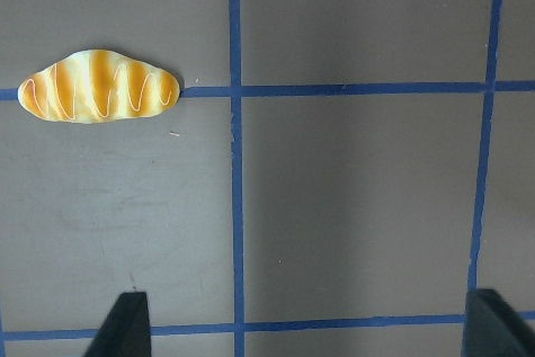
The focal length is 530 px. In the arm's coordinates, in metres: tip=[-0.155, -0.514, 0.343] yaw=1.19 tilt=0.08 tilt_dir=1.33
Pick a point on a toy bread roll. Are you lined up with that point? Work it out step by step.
Toy bread roll: pixel (96, 86)
Going straight down, the gripper lands at: (261, 146)
Error right in the picture ≈ -0.139 m
Error up in the picture ≈ 0.059 m
Picture right, in the arm's axes = (cos(yaw), sin(yaw)) = (cos(1.19), sin(1.19)) = (0.372, 0.928)
Picture up, in the arm's axes = (-sin(yaw), cos(yaw)) = (-0.928, 0.372)
Move = error right × picture right + error up × picture up = -0.139 × (0.372, 0.928) + 0.059 × (-0.928, 0.372) = (-0.106, -0.107) m
Target = tip + move = (-0.155, -0.514) + (-0.106, -0.107) = (-0.261, -0.621) m
Length of the move = √((-0.106)² + (-0.107)²) = 0.151 m
Lined up (within 0.02 m)? 0.151 ≥ 0.02, so no
